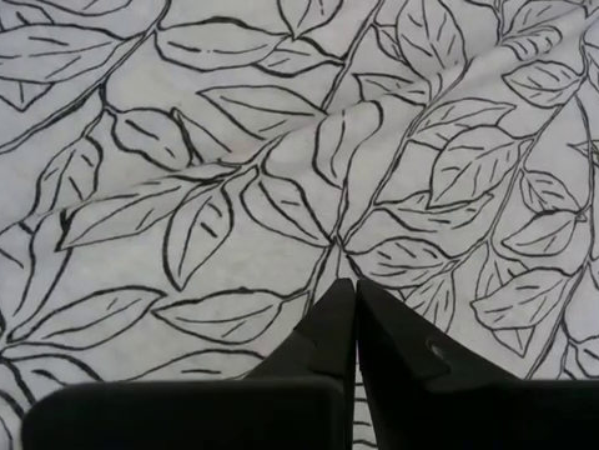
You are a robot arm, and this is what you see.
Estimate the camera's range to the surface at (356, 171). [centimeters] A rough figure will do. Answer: 18 cm
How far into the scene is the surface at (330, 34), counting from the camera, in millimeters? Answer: 190 mm
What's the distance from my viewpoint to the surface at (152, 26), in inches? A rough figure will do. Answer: 7 in
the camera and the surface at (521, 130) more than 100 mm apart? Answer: Yes
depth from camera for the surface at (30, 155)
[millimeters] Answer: 158 mm
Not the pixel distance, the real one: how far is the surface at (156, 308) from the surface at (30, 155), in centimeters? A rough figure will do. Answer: 8 cm
